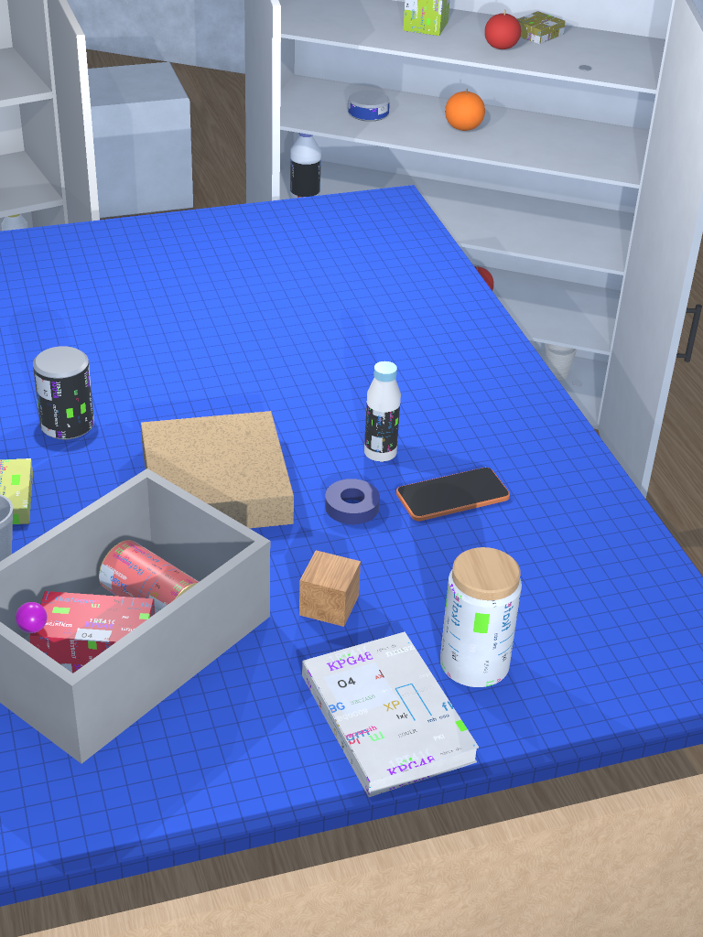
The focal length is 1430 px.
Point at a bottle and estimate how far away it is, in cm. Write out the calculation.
Pixel: (383, 414)
Edge pixels: (366, 410), (400, 412)
Apparent size = sqrt((400 - 366)^2 + (412 - 410)^2) = 34 px
Real size: about 4.5 cm
Distance = focal length * real size / apparent size = 1430 * 4.5 / 34 = 189.3 cm
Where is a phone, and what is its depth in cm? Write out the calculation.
Pixel: (452, 493)
Edge pixels: (403, 505), (502, 482)
Apparent size = sqrt((502 - 403)^2 + (505 - 482)^2) = 102 px
Real size: about 14.2 cm
Distance = focal length * real size / apparent size = 1430 * 14.2 / 102 = 199.1 cm
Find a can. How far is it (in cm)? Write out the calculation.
Pixel: (63, 393)
Edge pixels: (58, 347), (69, 438)
Apparent size = sqrt((69 - 58)^2 + (438 - 347)^2) = 92 px
Real size: about 12.5 cm
Distance = focal length * real size / apparent size = 1430 * 12.5 / 92 = 194.3 cm
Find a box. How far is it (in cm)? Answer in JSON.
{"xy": [224, 464], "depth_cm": 185.5}
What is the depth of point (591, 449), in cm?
199.1
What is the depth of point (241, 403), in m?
2.045
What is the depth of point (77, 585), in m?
1.696
